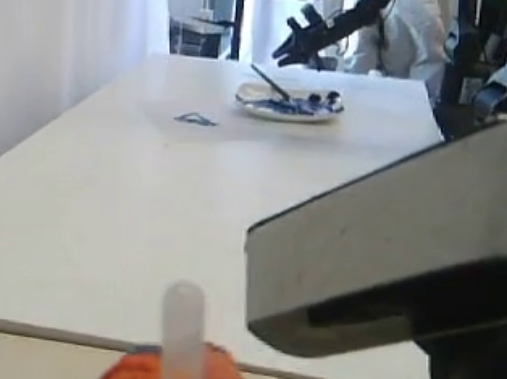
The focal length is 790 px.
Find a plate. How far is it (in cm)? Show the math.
Location: (255, 97)
Opposite edges: (235, 98), (343, 111)
Size in pixels = √((343 - 235)² + (111 - 98)²) = 109 px
Physical size ≈ 24.1 cm
Distance = focal length · physical size / size in pixels = 790 · 24.1 / 109 = 174.7 cm
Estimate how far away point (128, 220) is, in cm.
113.8
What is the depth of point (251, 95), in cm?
182.9
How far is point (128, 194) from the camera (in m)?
1.234
